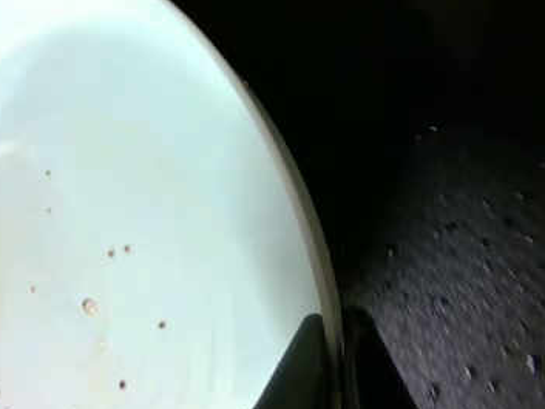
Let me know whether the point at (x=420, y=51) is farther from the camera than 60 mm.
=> Yep
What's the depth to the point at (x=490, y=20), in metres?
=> ~0.128 m
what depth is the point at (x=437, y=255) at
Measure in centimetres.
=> ~14.4 cm
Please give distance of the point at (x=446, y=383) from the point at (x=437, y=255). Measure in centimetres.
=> ~3.9 cm
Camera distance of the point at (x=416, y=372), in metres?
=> ~0.151 m
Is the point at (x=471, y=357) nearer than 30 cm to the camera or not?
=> Yep
